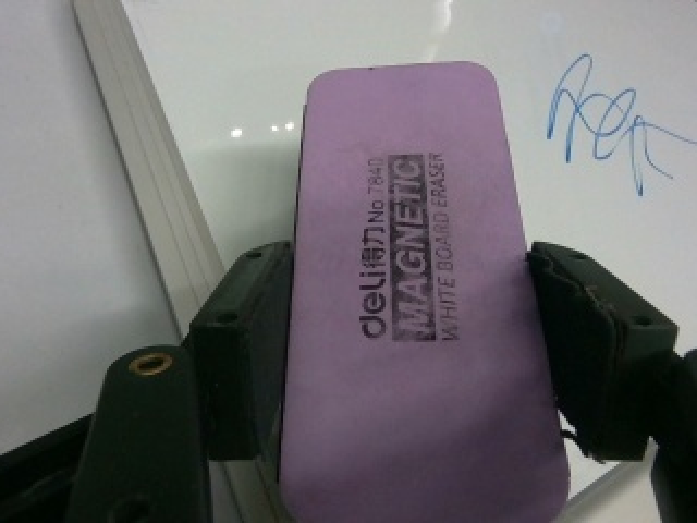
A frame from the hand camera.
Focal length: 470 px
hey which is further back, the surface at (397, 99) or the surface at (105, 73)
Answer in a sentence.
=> Of the surface at (397, 99) and the surface at (105, 73), the more distant from the viewpoint is the surface at (105, 73).
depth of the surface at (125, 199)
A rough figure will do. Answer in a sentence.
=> The surface at (125, 199) lies at roughly 15 cm from the camera.
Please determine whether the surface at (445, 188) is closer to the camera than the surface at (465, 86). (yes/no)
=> yes
